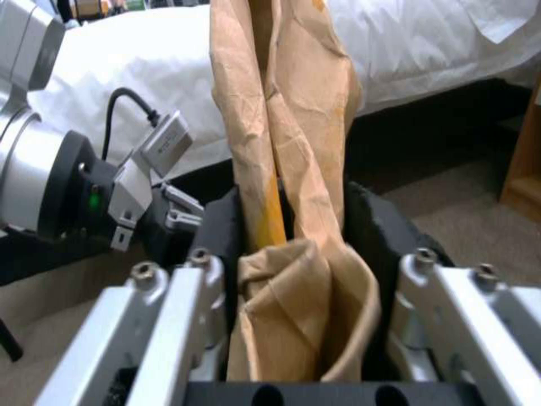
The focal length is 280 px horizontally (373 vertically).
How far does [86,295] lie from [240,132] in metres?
0.985

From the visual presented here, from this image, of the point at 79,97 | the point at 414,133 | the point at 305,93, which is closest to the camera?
the point at 305,93

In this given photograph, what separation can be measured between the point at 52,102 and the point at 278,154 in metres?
0.578

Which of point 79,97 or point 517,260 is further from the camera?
point 517,260

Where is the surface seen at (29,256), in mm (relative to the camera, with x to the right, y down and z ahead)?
(-570, 91, 639)

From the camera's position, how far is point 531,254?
80.6 cm

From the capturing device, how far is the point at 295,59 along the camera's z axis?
129 millimetres

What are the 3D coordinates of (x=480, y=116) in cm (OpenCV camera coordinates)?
(73.8, -23.3, 94.8)

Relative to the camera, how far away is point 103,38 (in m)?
0.535

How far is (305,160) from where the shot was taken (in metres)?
0.114

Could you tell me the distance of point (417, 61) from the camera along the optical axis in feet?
2.340

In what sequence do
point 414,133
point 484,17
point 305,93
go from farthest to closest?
point 414,133
point 484,17
point 305,93

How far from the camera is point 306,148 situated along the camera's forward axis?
115 millimetres

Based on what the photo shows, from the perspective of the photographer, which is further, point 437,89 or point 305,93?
point 437,89

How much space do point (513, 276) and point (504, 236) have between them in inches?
5.86

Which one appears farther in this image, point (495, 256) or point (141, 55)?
point (495, 256)

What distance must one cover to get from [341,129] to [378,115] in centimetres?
76.0

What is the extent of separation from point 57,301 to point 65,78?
624 mm

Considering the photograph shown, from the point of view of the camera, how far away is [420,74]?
2.399ft

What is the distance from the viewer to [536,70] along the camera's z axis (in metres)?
0.832

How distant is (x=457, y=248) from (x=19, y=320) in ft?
4.503

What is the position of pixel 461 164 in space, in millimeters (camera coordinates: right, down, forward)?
(838, -134, 1190)

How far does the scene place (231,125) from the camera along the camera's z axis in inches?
4.51
